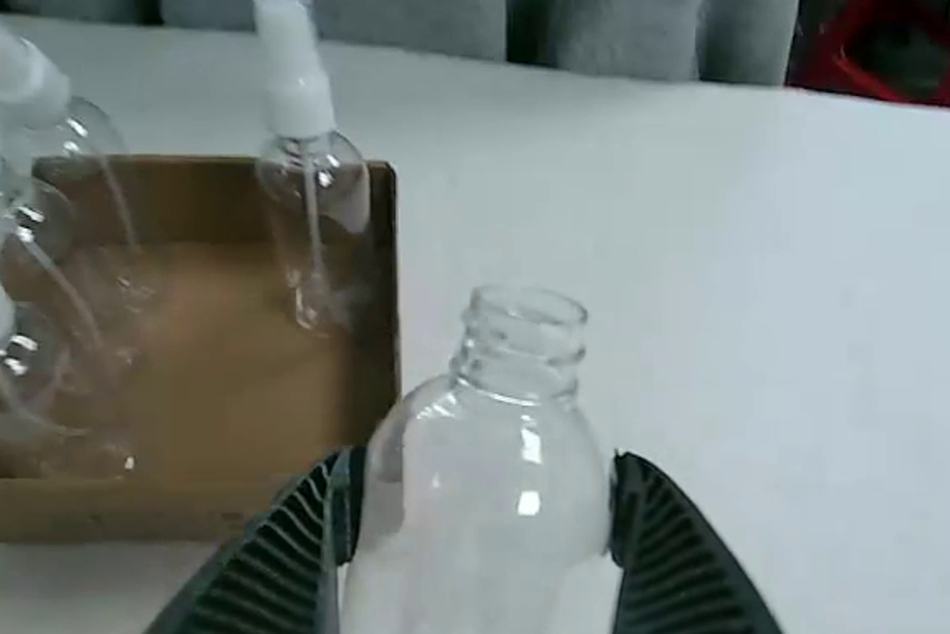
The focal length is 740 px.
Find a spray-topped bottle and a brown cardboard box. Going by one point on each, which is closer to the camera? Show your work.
Spray-topped bottle: pixel (60, 138), depth: about 27.5 cm
Brown cardboard box: pixel (240, 398), depth: about 33.1 cm
Depths: 27.5 < 33.1
Closer: spray-topped bottle
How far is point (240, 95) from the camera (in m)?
0.43
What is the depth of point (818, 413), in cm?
36.8
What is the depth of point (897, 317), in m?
0.41
